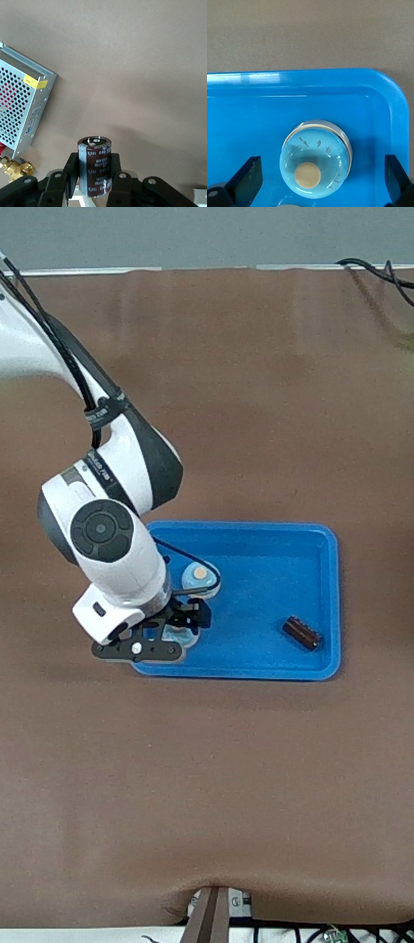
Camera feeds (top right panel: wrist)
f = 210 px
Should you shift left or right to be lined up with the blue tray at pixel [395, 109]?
right
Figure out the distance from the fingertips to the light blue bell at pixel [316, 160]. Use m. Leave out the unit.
0.007
